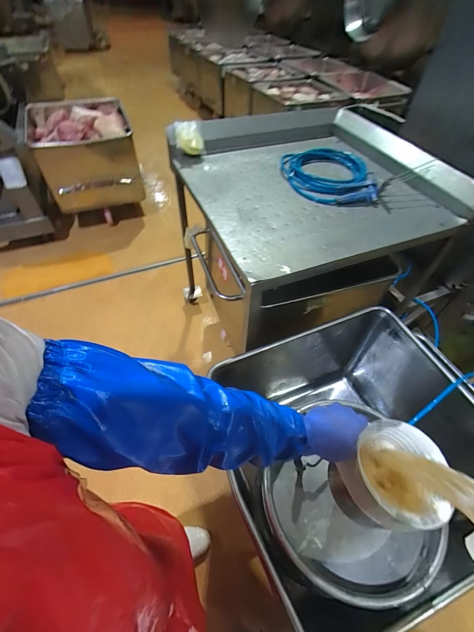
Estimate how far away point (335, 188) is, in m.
1.104
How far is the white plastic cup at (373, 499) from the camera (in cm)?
55.0
